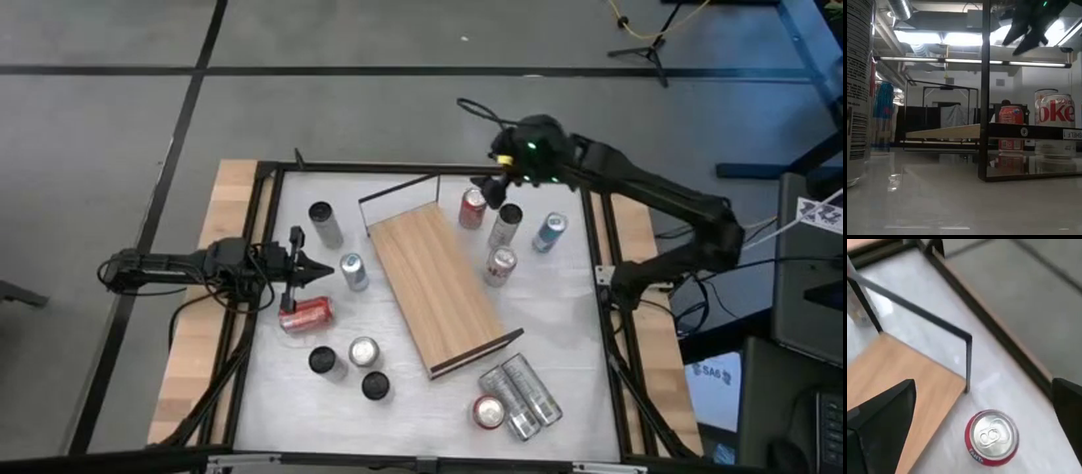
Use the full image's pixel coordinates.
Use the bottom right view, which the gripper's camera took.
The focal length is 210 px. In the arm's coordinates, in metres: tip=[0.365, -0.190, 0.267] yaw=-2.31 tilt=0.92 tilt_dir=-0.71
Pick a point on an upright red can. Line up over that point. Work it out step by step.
Upright red can: at (991, 435)
Where the gripper would land: (979, 444)
Error right in the image ≈ 0.014 m
Error up in the image ≈ 0.010 m
Image right, in the arm's axes = (cos(yaw), sin(yaw)) = (cos(-2.31), sin(-2.31)) = (-0.674, -0.739)
Image up, in the arm's axes = (-sin(yaw), cos(yaw)) = (0.739, -0.674)
Move = error right × image right + error up × image up = 0.014 × (-0.674, -0.739) + 0.010 × (0.739, -0.674) = (-0.002, -0.017) m
Goal = tip + move = (0.365, -0.190) + (-0.002, -0.017) = (0.363, -0.207) m
Length of the move = √((-0.002)² + (-0.017)²) = 0.017 m
Lined up to begin with (within 0.02 m)? 0.017 < 0.02, so yes
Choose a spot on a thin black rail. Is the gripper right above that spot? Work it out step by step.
Thin black rail: at (912, 304)
Where the gripper would land: (979, 444)
Error right in the image ≈ -0.081 m
Error up in the image ≈ 0.154 m
Image right, in the arm's axes = (cos(yaw), sin(yaw)) = (cos(-2.31), sin(-2.31)) = (-0.674, -0.739)
Image up, in the arm's axes = (-sin(yaw), cos(yaw)) = (0.739, -0.674)
Move = error right × image right + error up × image up = -0.081 × (-0.674, -0.739) + 0.154 × (0.739, -0.674) = (0.168, -0.044) m
Goal = tip + move = (0.365, -0.190) + (0.168, -0.044) = (0.533, -0.234) m
Length of the move = √(0.168² + (-0.044)²) = 0.174 m
Lined up (within 0.02 m)? 0.174 ≥ 0.02, so no
